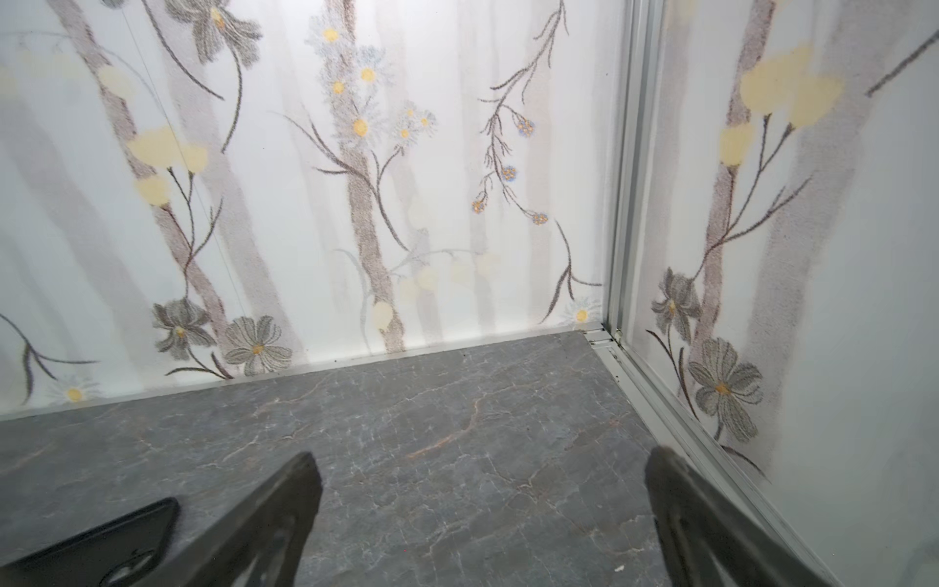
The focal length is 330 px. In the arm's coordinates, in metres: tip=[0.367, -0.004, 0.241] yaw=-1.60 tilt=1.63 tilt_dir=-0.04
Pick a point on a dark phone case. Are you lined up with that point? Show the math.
Dark phone case: pixel (105, 557)
Going straight down, the gripper lands: below the image
Offset right in the image: about -0.366 m
Offset up in the image: about 0.122 m
Image right, in the arm's axes = (cos(yaw), sin(yaw)) = (cos(-1.60), sin(-1.60)) = (-0.029, -1.000)
Image up, in the arm's axes = (-sin(yaw), cos(yaw)) = (1.000, -0.029)
Move = offset right * image right + offset up * image up = -0.366 * (-0.029, -1.000) + 0.122 * (1.000, -0.029) = (0.133, 0.362) m
Goal = tip + move = (0.367, -0.004) + (0.133, 0.362) = (0.500, 0.358) m
Length of the move = sqrt(0.133^2 + 0.362^2) = 0.386 m
Lined up (within 0.02 m)? 0.386 >= 0.02, so no
